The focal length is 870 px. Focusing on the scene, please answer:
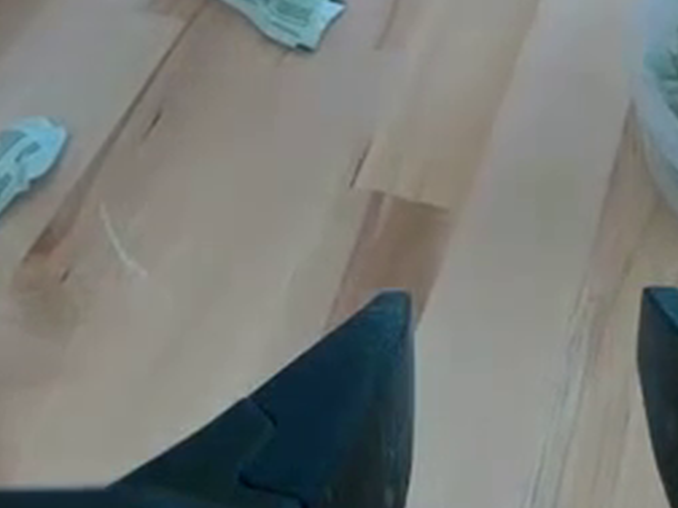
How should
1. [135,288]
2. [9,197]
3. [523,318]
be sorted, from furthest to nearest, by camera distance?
[9,197] → [135,288] → [523,318]

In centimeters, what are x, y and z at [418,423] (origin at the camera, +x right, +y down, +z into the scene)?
(2.3, 4.7, 24.8)

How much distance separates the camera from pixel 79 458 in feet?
0.849

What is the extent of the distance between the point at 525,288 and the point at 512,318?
0.011 m

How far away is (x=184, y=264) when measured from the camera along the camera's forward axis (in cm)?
28.8

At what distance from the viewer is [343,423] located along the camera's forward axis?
2.85 inches

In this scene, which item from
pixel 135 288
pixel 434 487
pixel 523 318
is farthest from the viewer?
pixel 135 288

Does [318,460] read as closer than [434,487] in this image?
Yes

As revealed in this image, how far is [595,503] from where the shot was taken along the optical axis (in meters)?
0.228

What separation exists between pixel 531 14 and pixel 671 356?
0.856ft

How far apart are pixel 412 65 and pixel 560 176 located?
7.3cm

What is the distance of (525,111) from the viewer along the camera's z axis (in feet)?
0.986

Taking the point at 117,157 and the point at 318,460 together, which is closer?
the point at 318,460

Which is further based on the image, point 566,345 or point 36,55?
point 36,55

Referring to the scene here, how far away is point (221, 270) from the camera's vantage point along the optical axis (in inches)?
11.19

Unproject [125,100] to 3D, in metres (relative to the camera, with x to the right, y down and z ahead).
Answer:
(-0.078, -0.057, 0.330)

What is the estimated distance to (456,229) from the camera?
0.279m

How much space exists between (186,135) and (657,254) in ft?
0.547

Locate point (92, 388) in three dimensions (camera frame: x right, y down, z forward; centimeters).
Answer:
(-7.0, 3.9, 26.9)

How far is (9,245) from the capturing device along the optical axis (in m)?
0.301

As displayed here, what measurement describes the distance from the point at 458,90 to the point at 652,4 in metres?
0.082

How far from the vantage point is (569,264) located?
0.266 metres
